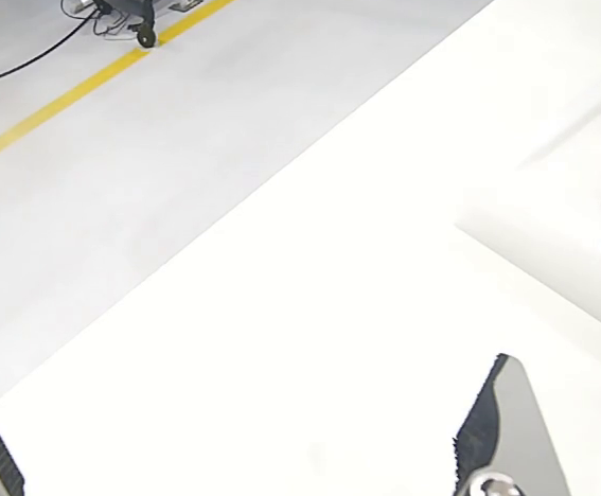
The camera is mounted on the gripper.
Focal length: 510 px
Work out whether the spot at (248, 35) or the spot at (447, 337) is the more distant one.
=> the spot at (248, 35)
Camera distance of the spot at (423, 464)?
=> 27.1 cm
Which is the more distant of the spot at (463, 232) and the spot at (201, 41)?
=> the spot at (201, 41)
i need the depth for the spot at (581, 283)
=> 35.3 cm
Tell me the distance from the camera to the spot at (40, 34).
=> 227.4 cm
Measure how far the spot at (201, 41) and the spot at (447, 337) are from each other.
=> 195.2 cm
